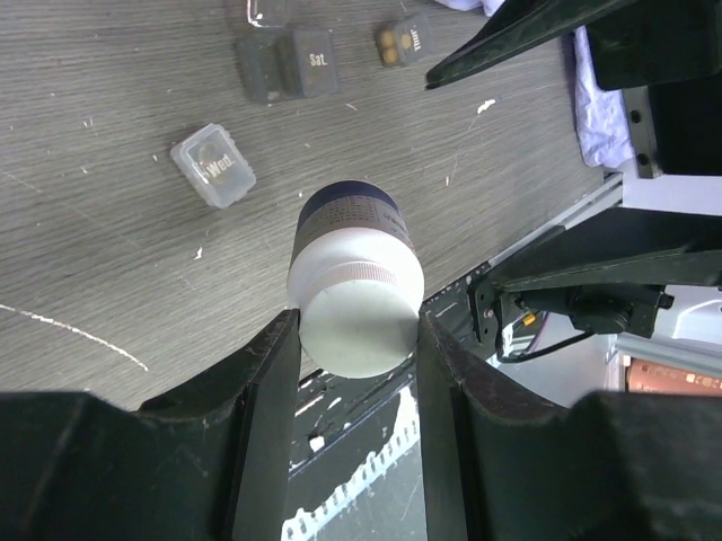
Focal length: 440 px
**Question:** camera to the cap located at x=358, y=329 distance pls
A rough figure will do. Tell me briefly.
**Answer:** Maybe 138 mm.

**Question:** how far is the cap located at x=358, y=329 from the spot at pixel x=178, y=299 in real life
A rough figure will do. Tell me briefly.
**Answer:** approx 157 mm

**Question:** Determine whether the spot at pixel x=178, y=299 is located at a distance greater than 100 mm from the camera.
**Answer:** Yes.

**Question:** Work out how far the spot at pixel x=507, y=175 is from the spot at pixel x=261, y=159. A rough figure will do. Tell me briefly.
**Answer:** It's about 290 mm.

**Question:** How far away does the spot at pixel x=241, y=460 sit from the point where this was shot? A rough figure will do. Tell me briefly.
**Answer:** The depth is 81 mm.

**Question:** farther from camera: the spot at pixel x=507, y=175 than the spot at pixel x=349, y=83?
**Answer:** Yes.

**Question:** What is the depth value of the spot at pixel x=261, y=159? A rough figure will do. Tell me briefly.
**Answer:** 277 mm or so.

